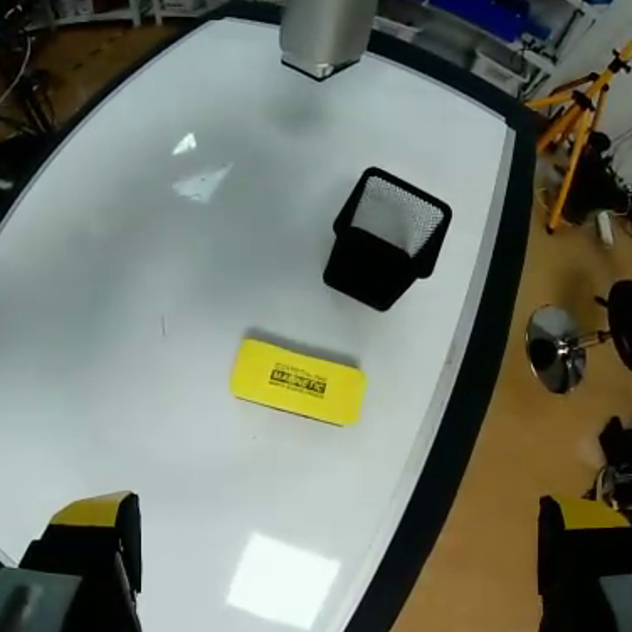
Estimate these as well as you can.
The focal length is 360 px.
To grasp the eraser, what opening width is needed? I'd say 0.048 meters.
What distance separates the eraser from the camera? Close to 0.285 meters.
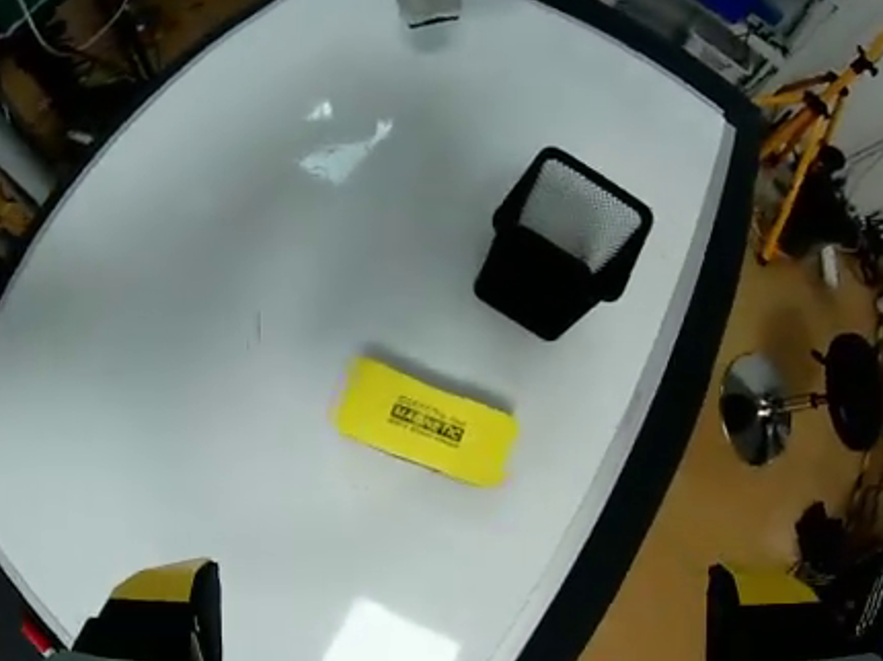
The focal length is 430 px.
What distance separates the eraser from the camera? Close to 0.261 meters.
